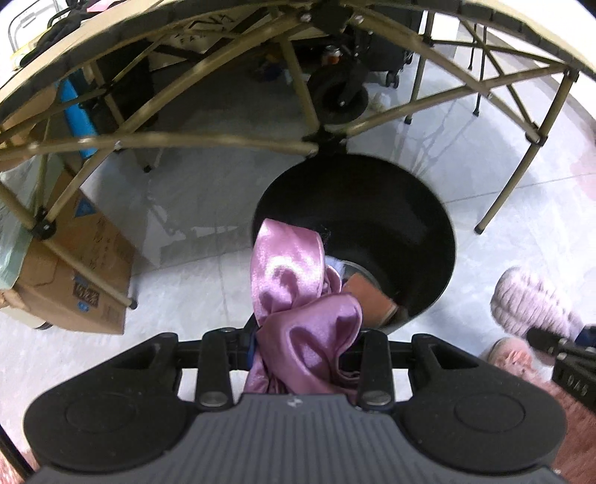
Operator: What distance separates the crumpled pink satin cloth near (298, 298) from the camera?
Robot: 4.7 in
Operator: how far away is the spot at pixel (379, 143) from the camera in this shot
Robot: 28.8 in
Operator: Estimate, in the real 3D scene, the distance from the spot at pixel (433, 59) to the crumpled pink satin cloth near (298, 298).
Robot: 9.8 in
Operator: For this image, determine the depth of the spot at pixel (354, 42).
Robot: 22.5 in
Operator: Which has more distance from the camera: the spot at pixel (138, 325) or the spot at pixel (265, 335)?
Robot: the spot at pixel (138, 325)
Operator: The spot at pixel (379, 143) from the spot at pixel (354, 42), distance?
Robot: 12.0 in
Operator: Is the spot at pixel (349, 451) nearer to the camera than the spot at pixel (433, 59), or the other way round?
Robot: the spot at pixel (349, 451)
Operator: Could you estimate how far the spot at pixel (281, 181) is from the camera?
Robot: 12.5 in
